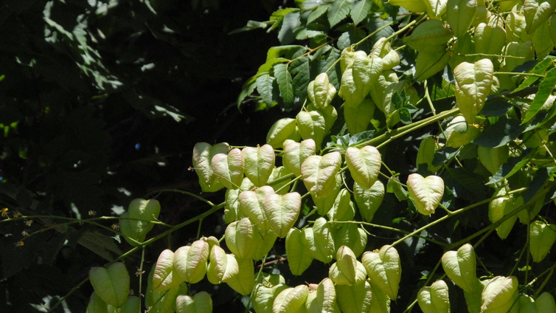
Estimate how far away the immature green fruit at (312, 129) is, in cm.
263.0
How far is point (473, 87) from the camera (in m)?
2.522
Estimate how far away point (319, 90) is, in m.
2.606
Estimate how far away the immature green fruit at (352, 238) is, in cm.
253.0
